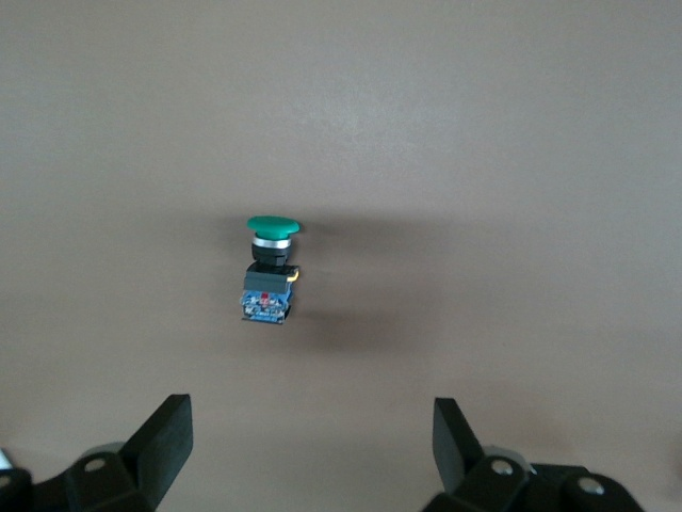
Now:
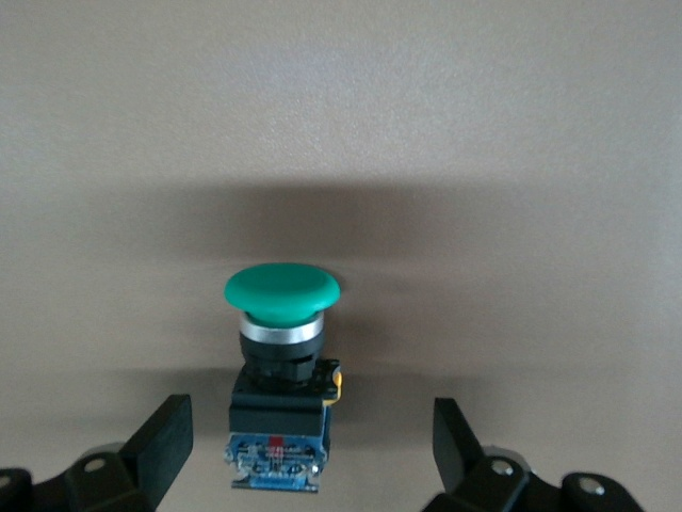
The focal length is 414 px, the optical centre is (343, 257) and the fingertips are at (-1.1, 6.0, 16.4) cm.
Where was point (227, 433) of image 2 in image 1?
[242, 290]
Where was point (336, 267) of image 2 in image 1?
[300, 219]
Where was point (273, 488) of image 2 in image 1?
[261, 320]
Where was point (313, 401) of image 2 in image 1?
[283, 277]
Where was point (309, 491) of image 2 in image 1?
[278, 323]
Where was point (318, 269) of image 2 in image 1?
[291, 219]
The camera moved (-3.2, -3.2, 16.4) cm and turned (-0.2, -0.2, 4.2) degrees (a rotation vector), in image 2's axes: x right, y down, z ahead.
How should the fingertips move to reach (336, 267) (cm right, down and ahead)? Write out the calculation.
In image 1: (300, 219)
Lens distortion: small
Without the rotation = (300, 219) rotated by (0.2, 0.2, -4.2) degrees = (299, 221)
Parallax in y = 221 - 267 = -46 px
Pixels from centre = 221 - 257 = -36 px
Depth = (focal length * move down - pixels from centre * move ahead) / parallax = (414 * (-3.2) - (-36) * 16.4) / (-46) = (-1324.8 - (-590.4)) / (-46) = -734.4 / (-46) = 16.0 cm
Right of the camera = (x - centre x) * depth / focal length = (336 - 343) * 16.0 / 414 = -0.3 cm
Down from the camera = (y - centre y) * depth / focal length = (267 - 257) * 16.0 / 414 = 0.4 cm
Offset = (right, down, depth) - fingertips = (-0.3, 0.4, 16.0) - (-1.1, 6.0, 16.4) = (0.8, -5.6, -0.4) cm
Would the fingertips close on that exact spot? no
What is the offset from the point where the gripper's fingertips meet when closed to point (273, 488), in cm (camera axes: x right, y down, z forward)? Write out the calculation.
In image 1: (261, 320)
Lens distortion: small
Without the rotation = (261, 320) rotated by (0.2, 0.2, -4.2) degrees = (267, 324)
Parallax in y = 324 - 488 = -164 px
Pixels from centre = 324 - 257 = 67 px
Depth = (focal length * move down - pixels from centre * move ahead) / parallax = (414 * (-3.2) - 67 * 16.4) / (-164) = (-1324.8 - 1098.8) / (-164) = -2423.6 / (-164) = 14.8 cm
Right of the camera = (x - centre x) * depth / focal length = (273 - 343) * 14.8 / 414 = -2.5 cm
Down from the camera = (y - centre y) * depth / focal length = (488 - 257) * 14.8 / 414 = 8.3 cm
Offset = (right, down, depth) - fingertips = (-2.5, 8.3, 14.8) - (-1.1, 6.0, 16.4) = (-1.4, 2.3, -1.6) cm
Would the fingertips close on that exact spot? no
